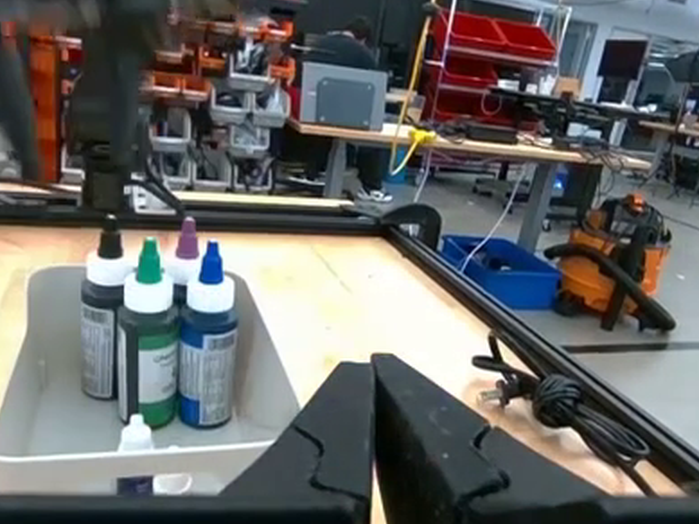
What's the depth to the point at (x=329, y=237) (cm)? Just the number.
77.2
Is it the case that the tall food coloring bottles at (x=153, y=331) lies farther from the camera than the point at (x=191, y=476)?
Yes.
Who is nearer to the camera, the point at (x=329, y=173) or the point at (x=11, y=103)?
point at (x=11, y=103)
